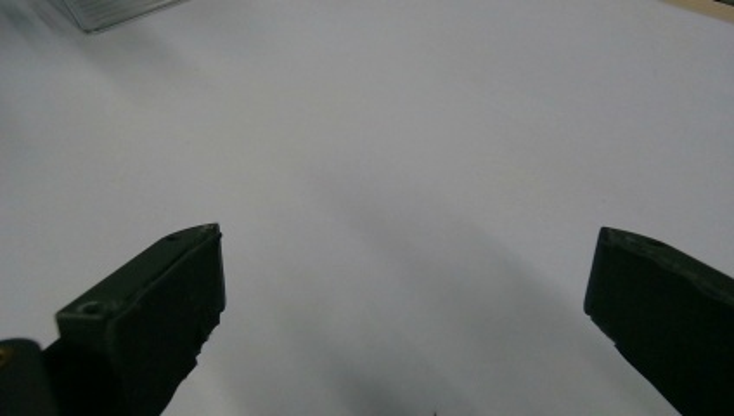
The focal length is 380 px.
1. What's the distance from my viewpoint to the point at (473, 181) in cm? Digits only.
20
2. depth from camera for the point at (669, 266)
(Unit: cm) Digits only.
7
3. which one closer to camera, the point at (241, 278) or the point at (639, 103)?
point at (241, 278)
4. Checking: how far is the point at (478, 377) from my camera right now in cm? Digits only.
14
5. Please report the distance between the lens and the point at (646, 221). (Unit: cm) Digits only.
18
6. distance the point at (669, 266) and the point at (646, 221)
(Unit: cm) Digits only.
13
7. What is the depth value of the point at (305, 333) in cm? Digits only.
15
